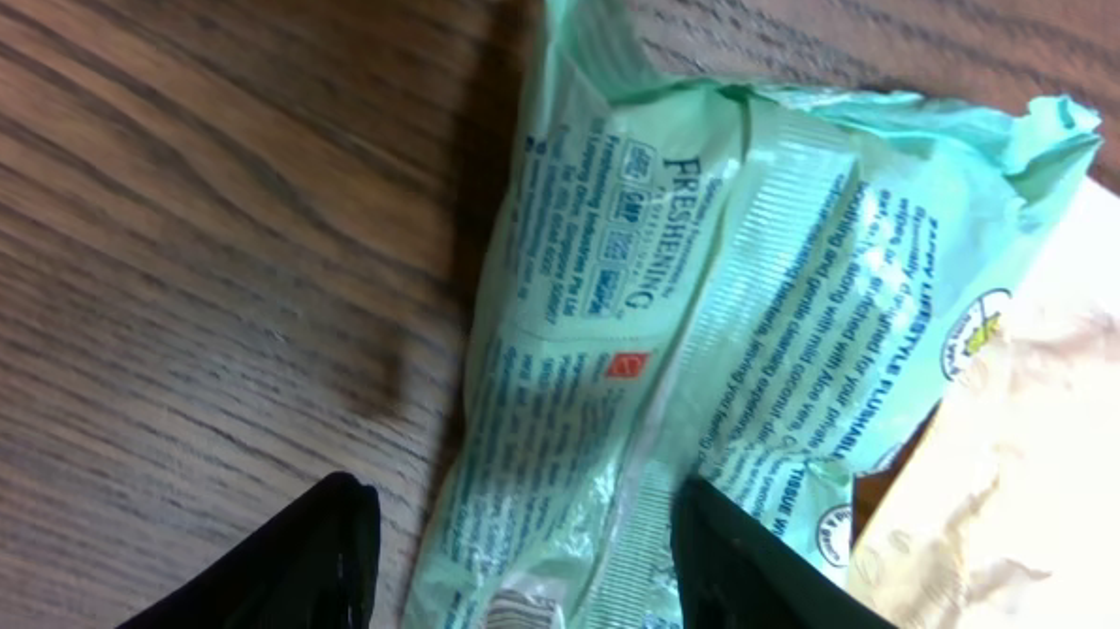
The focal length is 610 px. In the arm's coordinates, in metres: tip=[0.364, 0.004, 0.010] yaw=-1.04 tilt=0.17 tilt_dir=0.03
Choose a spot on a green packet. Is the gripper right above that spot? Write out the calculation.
Green packet: pixel (767, 240)
Where the gripper would land: (513, 502)
Offset right in the picture ~ 0.034 m
Offset up in the picture ~ 0.043 m
Picture right, in the arm's axes = (cos(yaw), sin(yaw)) = (cos(-1.04), sin(-1.04)) = (0.506, -0.862)
Picture up, in the arm's axes = (-sin(yaw), cos(yaw)) = (0.862, 0.506)
Move = offset right * picture right + offset up * picture up = 0.034 * (0.506, -0.862) + 0.043 * (0.862, 0.506) = (0.054, -0.008) m
New position = tip + move = (0.364, 0.004) + (0.054, -0.008) = (0.418, -0.004) m
Distance to move = sqrt(0.054**2 + (-0.008)**2) = 0.055 m
Lined up (within 0.02 m)? 0.055 >= 0.02, so no
